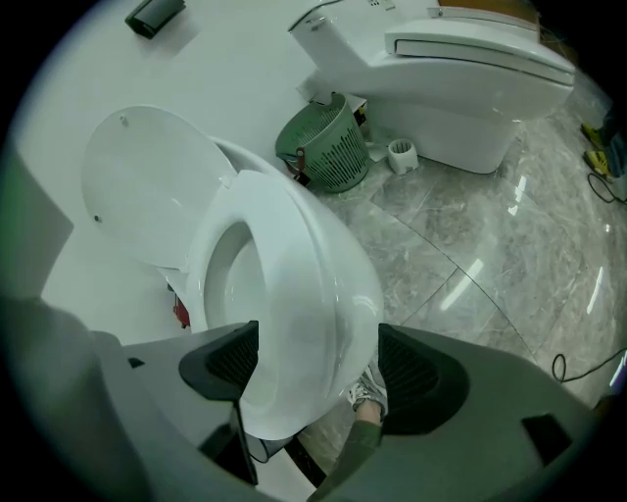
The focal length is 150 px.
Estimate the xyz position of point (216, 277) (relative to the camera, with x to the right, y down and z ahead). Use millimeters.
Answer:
(-246, 65, 326)

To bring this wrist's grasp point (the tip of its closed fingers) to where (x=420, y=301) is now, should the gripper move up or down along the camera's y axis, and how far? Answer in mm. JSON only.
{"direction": "down", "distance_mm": 98}

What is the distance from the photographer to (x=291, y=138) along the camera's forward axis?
1.990 feet

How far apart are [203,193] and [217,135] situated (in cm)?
40.6

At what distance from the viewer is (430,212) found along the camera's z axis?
0.426m

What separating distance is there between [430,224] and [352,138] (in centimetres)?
40.1

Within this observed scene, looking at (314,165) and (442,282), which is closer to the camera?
(442,282)

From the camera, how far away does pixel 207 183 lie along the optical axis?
0.270 meters

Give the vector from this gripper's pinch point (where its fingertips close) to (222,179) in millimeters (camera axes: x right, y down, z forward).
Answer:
(-195, -211, 169)

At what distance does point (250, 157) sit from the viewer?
0.240 meters

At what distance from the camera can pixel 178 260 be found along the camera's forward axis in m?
0.323

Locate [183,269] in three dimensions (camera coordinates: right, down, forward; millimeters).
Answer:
(-369, 48, 334)

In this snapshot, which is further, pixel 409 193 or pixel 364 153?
pixel 364 153

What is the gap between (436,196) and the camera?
1.382 feet

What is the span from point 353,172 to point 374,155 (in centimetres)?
18.5

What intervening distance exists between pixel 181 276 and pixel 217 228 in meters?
0.221

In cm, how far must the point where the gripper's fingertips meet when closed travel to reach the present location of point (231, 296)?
33.6

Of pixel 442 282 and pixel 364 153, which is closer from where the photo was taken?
pixel 442 282

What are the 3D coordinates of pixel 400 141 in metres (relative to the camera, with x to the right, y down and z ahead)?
(0.336, -0.435, 0.457)

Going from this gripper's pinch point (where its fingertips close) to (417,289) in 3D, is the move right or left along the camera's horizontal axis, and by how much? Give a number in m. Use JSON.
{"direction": "right", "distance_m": 0.325}

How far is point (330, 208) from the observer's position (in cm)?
68.2

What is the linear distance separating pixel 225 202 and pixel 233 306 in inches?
10.14

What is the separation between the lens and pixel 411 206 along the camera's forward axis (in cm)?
46.9

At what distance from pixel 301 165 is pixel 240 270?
402 mm

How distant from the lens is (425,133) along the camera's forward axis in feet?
1.269

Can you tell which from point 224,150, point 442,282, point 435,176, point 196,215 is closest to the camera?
point 224,150

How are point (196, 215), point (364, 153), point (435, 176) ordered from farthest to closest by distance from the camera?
point (364, 153) > point (435, 176) > point (196, 215)
